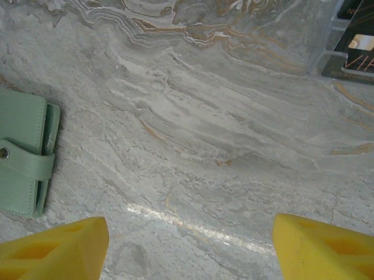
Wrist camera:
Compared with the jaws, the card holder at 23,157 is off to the left.
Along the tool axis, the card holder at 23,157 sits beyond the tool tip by 0.089 m.
